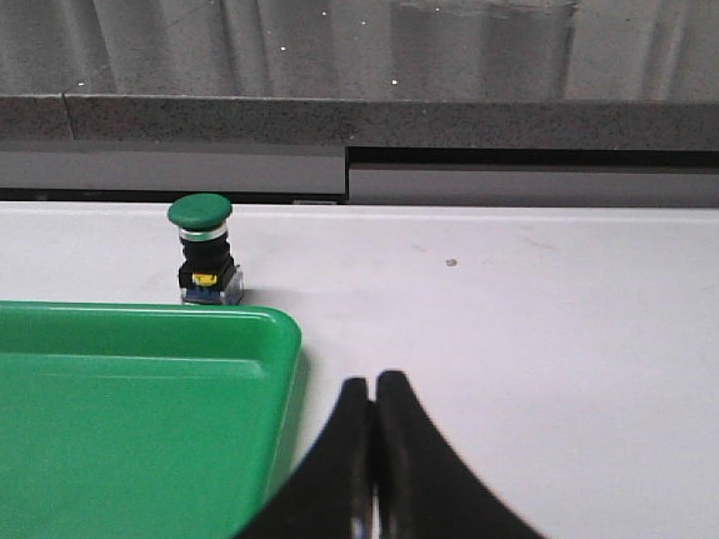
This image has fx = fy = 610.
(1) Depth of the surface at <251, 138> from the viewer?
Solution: Looks like 0.507m.
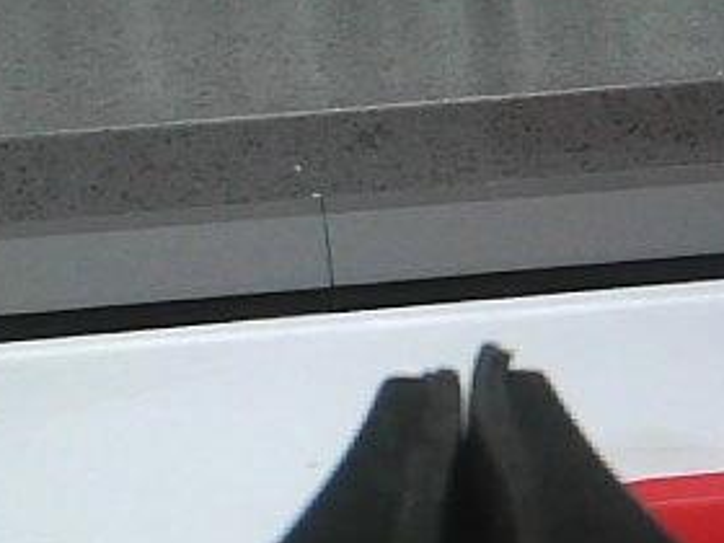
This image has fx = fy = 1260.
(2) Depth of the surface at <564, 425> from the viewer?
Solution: Looks like 0.108m.
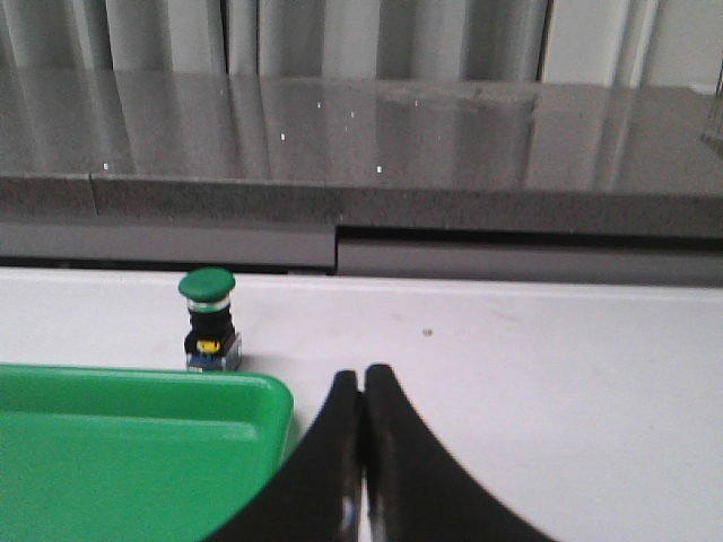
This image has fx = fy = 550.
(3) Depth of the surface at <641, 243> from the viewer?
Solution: Looks like 0.547m.
